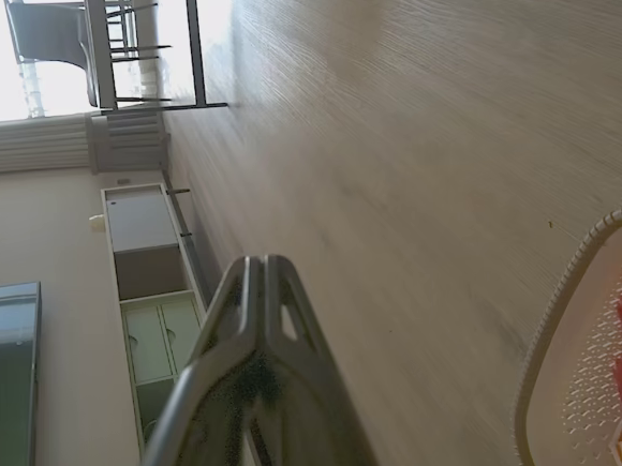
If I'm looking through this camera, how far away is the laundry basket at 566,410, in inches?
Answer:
About 18.4 inches
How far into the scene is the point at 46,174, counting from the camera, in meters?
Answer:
About 3.762 meters
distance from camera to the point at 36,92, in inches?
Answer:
About 141.5 inches
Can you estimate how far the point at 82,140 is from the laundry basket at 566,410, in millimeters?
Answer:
About 3830 millimeters
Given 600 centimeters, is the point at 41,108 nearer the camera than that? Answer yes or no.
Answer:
Yes
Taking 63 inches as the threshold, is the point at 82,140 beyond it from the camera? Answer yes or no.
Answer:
Yes
